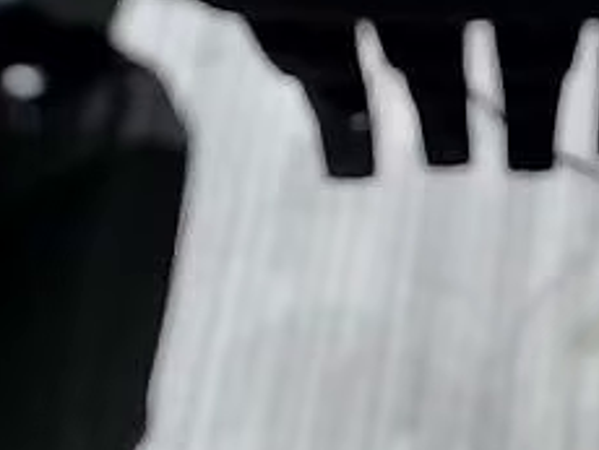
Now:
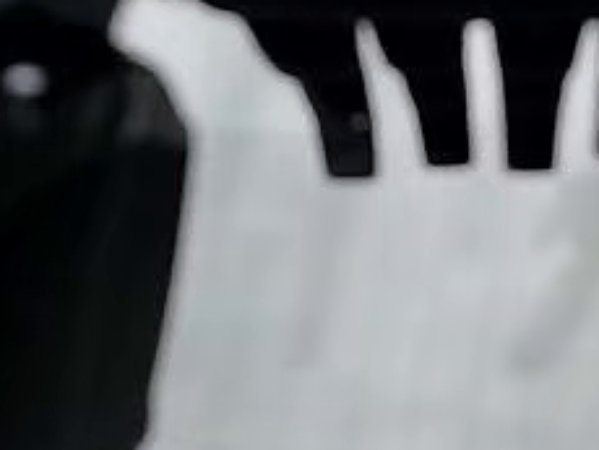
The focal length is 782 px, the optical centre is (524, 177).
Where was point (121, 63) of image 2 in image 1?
on the gripper
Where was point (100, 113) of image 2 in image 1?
on the gripper
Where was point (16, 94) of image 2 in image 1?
on the gripper
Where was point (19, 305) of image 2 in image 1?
on the gripper
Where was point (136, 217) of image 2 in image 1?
on the gripper
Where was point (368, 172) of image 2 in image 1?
on the gripper
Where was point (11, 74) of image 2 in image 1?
on the gripper
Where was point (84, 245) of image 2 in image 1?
on the gripper
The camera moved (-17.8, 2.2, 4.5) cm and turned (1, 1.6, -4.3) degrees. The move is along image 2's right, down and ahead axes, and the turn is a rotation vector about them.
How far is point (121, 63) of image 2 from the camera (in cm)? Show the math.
Same point in image 1: it moves with the camera, so can't triangulate
Depth by eye ≈ 7.0 cm
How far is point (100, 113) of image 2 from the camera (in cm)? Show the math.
Same point in image 1: it moves with the camera, so can't triangulate
Depth by eye ≈ 6.8 cm
